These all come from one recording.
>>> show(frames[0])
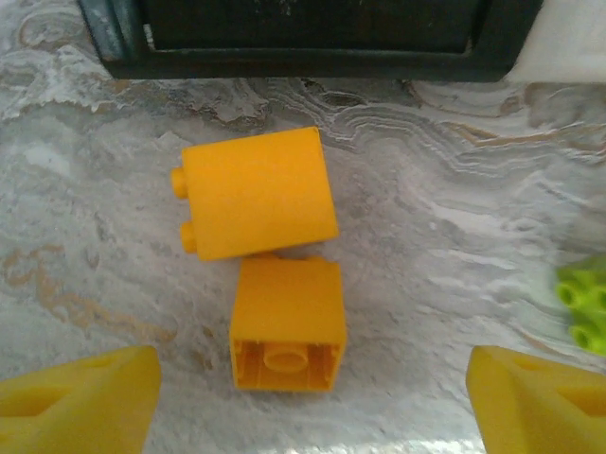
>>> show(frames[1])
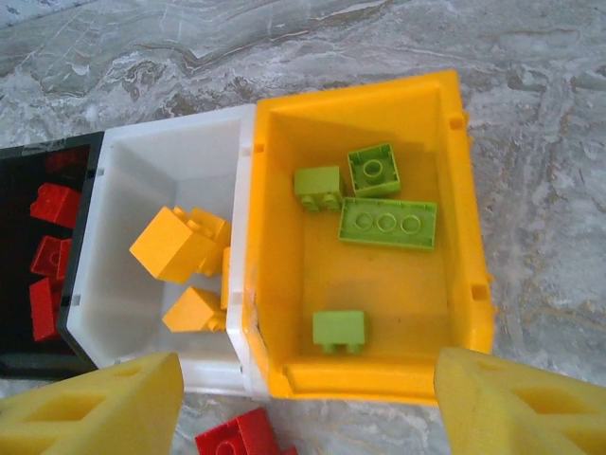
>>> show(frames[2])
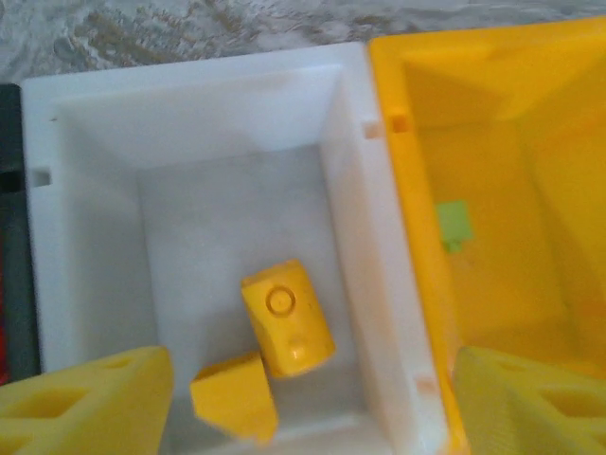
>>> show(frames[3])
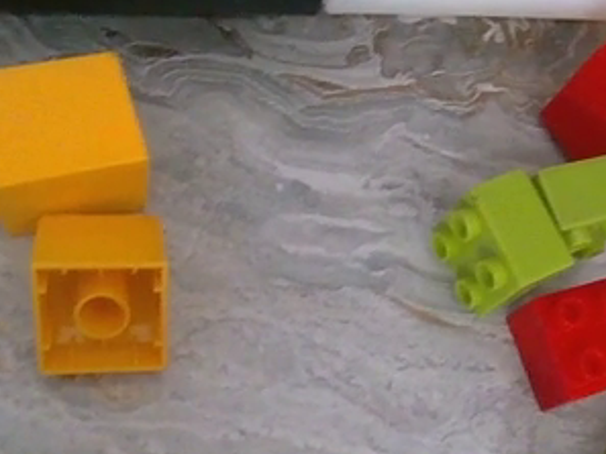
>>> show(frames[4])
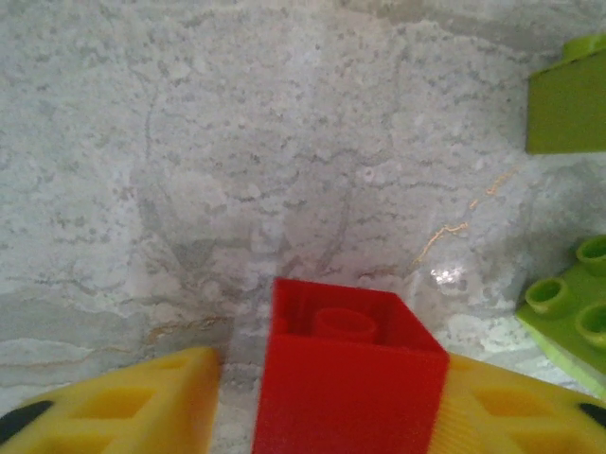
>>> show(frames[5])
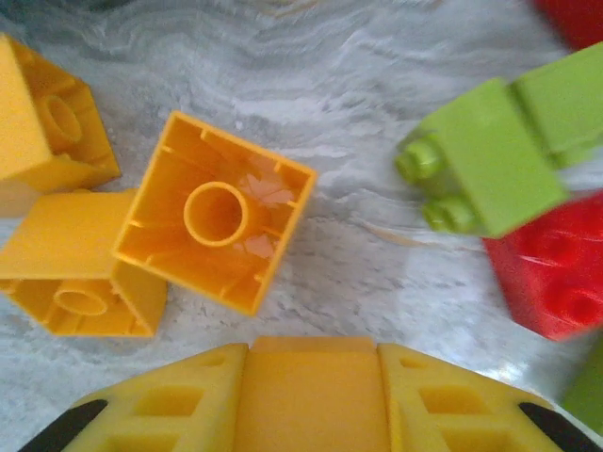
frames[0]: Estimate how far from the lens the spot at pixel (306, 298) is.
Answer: 108 mm
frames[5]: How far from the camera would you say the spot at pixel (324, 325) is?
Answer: 115 mm
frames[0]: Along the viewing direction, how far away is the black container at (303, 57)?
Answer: 106 mm
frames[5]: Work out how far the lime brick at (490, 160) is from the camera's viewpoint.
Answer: 82 mm
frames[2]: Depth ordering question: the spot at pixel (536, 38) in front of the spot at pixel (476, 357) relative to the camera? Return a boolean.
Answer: false
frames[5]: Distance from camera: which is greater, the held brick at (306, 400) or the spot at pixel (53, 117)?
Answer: the spot at pixel (53, 117)
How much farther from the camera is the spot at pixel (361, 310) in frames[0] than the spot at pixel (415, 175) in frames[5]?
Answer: 33 mm
